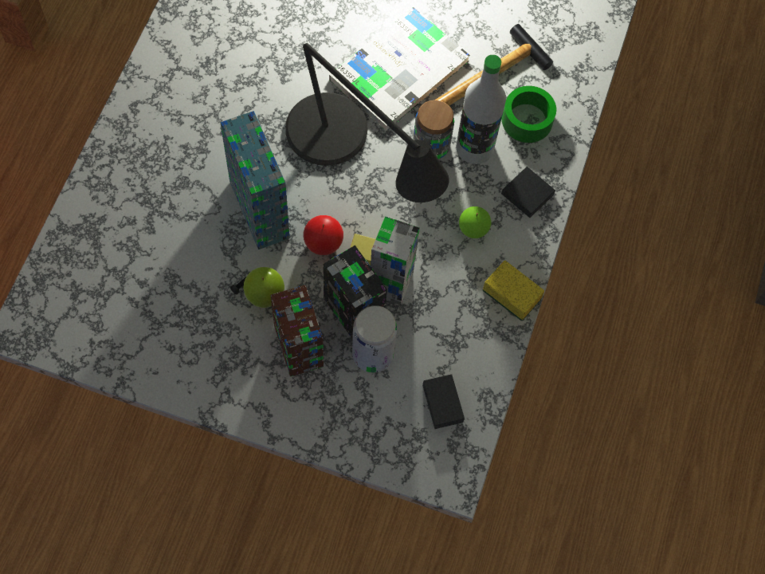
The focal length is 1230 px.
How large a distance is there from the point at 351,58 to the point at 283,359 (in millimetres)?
651

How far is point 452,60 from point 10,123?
140.3 cm

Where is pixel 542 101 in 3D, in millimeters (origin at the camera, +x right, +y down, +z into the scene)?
(318, -369, 2462)

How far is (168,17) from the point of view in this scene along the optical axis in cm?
254.4

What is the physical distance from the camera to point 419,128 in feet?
7.718

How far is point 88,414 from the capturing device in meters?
3.008

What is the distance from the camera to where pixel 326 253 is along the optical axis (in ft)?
7.577

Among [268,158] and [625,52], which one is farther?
[625,52]

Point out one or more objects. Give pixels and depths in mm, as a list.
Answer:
- jar (435, 126): 2335 mm
- hammer (507, 62): 2502 mm

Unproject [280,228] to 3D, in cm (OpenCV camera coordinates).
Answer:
(-19.1, -10.9, 229.8)

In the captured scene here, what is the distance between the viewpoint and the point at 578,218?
10.727 feet

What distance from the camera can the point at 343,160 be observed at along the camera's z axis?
2.411 m

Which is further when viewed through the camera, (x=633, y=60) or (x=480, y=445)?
(x=633, y=60)

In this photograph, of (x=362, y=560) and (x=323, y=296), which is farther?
(x=362, y=560)

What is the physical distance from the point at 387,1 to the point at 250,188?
65.8cm

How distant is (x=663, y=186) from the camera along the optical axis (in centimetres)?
331.7

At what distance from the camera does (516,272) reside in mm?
2301

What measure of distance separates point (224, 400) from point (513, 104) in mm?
826
